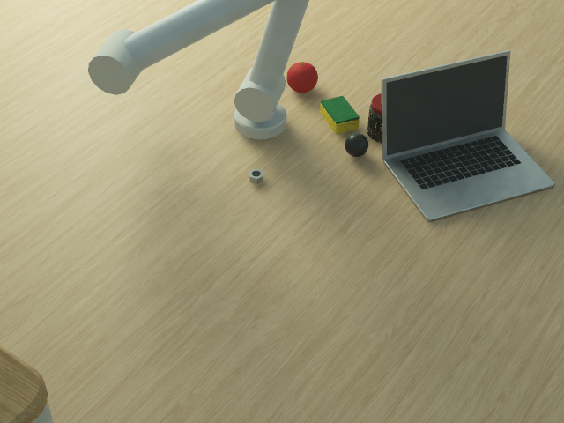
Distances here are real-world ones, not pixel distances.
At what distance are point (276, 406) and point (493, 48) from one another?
4.370ft

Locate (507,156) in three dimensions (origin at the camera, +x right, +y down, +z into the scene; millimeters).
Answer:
(535, -131, 2108)

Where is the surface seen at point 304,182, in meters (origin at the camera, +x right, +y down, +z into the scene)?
(0.052, -0.066, 2.048)

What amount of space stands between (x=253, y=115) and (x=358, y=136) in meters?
0.256

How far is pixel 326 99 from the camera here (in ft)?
7.506

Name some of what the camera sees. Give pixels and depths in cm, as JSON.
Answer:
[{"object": "ball", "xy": [356, 144], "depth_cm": 207.9}, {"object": "sponge", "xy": [339, 115], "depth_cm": 217.6}]

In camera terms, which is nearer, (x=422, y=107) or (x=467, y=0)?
(x=422, y=107)

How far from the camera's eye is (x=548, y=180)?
204.7 cm

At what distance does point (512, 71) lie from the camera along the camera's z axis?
238.9cm

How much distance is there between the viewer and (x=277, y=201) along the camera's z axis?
2.001 meters

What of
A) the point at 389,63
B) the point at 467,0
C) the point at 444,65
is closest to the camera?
the point at 444,65

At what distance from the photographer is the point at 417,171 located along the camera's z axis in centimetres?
206.3

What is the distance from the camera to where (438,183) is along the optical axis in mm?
2032

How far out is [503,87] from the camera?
2123 millimetres

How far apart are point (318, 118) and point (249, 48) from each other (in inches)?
14.27

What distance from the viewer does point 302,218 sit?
6.437 feet

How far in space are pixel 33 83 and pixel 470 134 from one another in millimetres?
1131

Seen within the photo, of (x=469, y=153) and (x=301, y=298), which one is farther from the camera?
(x=469, y=153)
